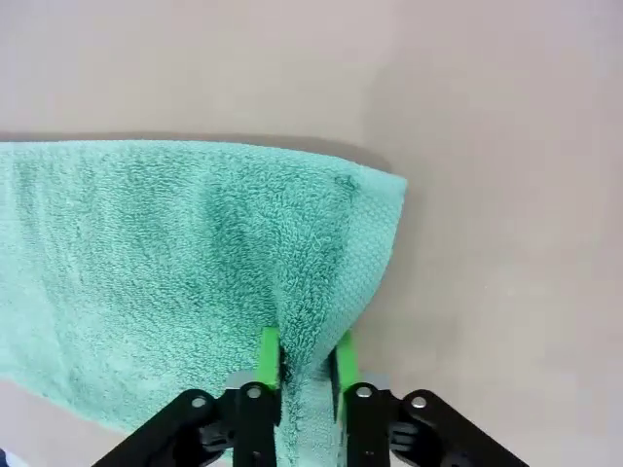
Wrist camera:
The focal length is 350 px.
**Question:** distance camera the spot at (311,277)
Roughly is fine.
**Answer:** 5 inches.

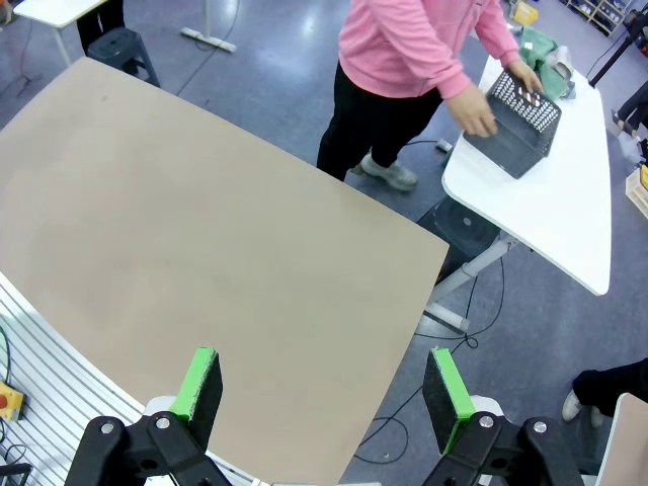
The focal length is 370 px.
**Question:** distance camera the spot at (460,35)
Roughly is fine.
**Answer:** 31 inches.

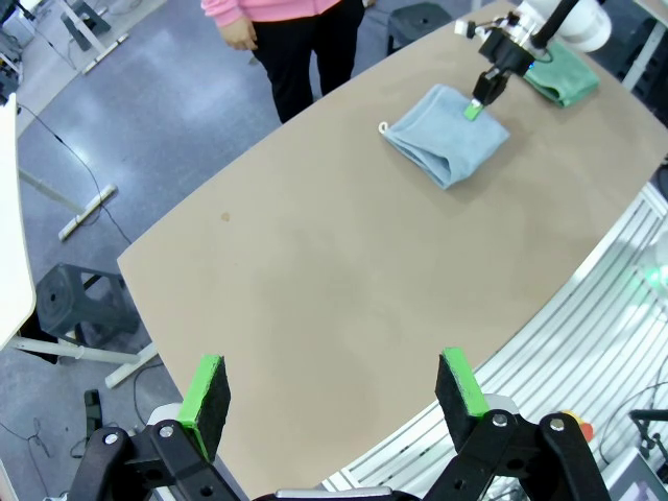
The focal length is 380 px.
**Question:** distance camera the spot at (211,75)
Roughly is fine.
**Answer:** 82 inches.

